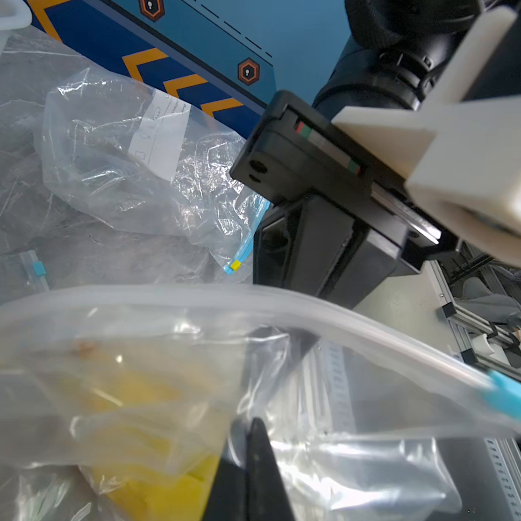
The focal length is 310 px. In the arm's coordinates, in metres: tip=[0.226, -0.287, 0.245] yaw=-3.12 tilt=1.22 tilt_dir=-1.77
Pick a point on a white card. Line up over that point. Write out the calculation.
White card: at (157, 140)
Where the gripper would land: (100, 498)
Gap right in the image ≈ -0.043 m, ignoring height (the point only appears right of the landing spot because of the viewpoint)
Gap up in the image ≈ 0.305 m
Image right, in the arm's axes = (cos(yaw), sin(yaw)) = (cos(-3.12), sin(-3.12)) = (-1.000, -0.022)
Image up, in the arm's axes = (-sin(yaw), cos(yaw)) = (0.022, -1.000)
Move = gap right × image right + gap up × image up = -0.043 × (-1.000, -0.022) + 0.305 × (0.022, -1.000) = (0.050, -0.304) m
New position = tip + move = (0.226, -0.287) + (0.050, -0.304) = (0.276, -0.591) m
Distance to move = √(0.050² + (-0.304)²) = 0.308 m
Lined up before moving (within 0.02 m)? 0.308 ≥ 0.02, so no
